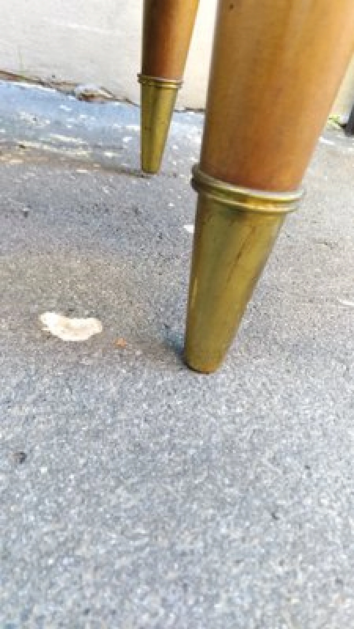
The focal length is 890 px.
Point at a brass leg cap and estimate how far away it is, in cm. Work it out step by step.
Location: (227, 262)
Edge pixels: (199, 370), (244, 188)
Size in pixels = sqrt((244 - 199)^2 + (370 - 188)^2) = 187 px
Physical size ≈ 6.9 cm
Depth = focal length * physical size / size in pixels = 890 * 6.9 / 187 = 32.8 cm
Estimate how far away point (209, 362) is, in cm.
35.1
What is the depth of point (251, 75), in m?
0.294
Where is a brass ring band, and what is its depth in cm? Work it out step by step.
Location: (245, 195)
Edge pixels: (191, 183), (296, 207)
Size in pixels = sqrt((296 - 191)^2 + (207 - 183)^2) = 108 px
Physical size ≈ 3.8 cm
Depth = focal length * physical size / size in pixels = 890 * 3.8 / 108 = 31.3 cm
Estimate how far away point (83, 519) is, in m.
0.278
